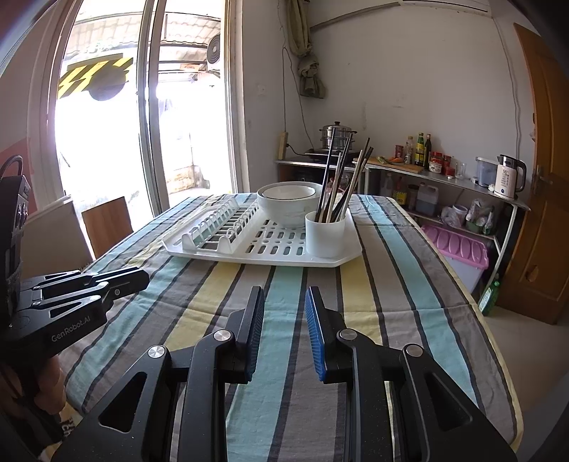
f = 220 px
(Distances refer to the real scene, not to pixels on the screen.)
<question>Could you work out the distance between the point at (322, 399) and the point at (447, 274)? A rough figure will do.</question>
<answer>0.30 m</answer>
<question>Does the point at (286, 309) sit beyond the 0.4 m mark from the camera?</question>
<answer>Nope</answer>
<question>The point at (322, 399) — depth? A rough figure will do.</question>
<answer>0.16 m</answer>
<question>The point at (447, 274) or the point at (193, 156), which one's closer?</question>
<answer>The point at (447, 274)</answer>
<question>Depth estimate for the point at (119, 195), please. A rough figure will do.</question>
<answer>1.05 m</answer>
